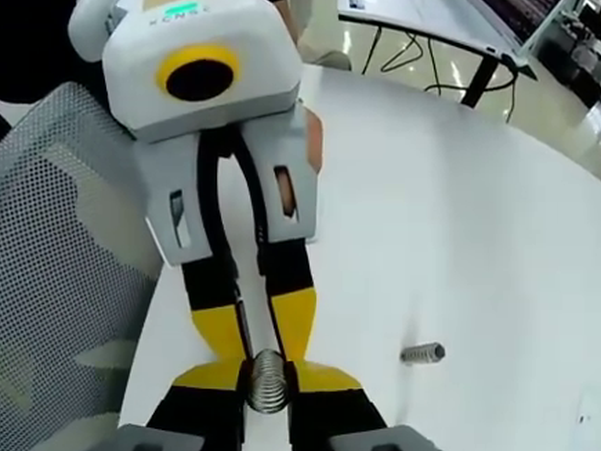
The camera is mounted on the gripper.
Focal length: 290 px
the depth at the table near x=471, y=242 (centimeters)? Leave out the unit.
29.6
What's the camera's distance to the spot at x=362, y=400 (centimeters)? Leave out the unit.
7.5
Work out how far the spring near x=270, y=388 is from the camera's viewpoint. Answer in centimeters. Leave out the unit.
10.1
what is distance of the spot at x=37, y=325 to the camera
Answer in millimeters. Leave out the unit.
148
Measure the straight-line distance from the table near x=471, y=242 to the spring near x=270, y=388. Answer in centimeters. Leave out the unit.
28.9
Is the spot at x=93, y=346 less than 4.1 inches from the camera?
no
